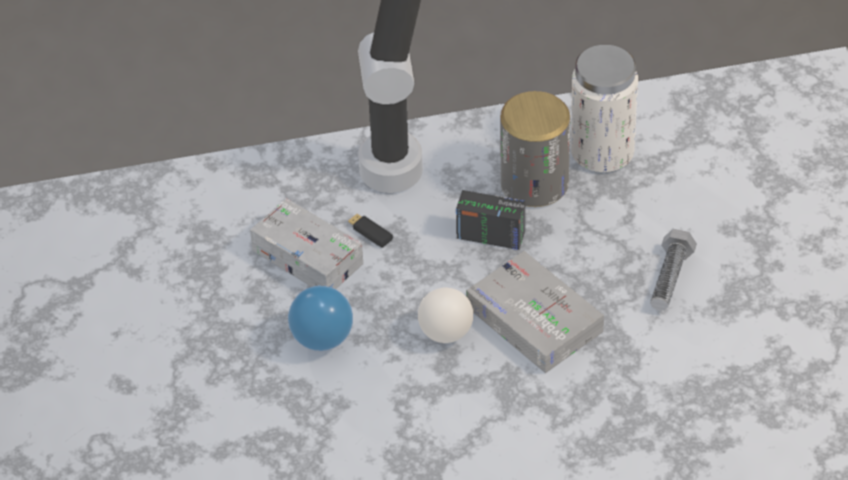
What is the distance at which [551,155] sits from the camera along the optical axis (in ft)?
8.92

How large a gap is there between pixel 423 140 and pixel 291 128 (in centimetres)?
122.0

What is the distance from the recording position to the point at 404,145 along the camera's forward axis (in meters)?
2.77

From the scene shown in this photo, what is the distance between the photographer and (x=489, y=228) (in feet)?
8.94

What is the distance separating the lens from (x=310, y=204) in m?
2.79

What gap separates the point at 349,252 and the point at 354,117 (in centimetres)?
138.3

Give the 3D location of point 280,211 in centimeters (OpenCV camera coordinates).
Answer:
(-15.2, -3.0, 273.8)

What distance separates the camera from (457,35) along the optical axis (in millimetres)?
4183

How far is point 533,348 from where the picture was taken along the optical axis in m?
2.62

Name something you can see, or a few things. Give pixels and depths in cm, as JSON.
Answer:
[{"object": "plug", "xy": [371, 230], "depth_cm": 274.9}, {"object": "box", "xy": [535, 311], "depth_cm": 264.4}]

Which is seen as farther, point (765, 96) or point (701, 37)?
point (701, 37)

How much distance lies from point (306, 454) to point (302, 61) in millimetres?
1666

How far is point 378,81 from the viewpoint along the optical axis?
8.778 ft

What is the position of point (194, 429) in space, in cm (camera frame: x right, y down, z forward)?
(-23.0, 19.0, 258.9)

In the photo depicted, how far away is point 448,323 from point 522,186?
8.39 inches

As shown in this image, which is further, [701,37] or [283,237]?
[701,37]

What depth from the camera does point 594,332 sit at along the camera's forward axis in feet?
8.68

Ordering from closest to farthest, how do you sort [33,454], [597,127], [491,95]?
[33,454] < [597,127] < [491,95]
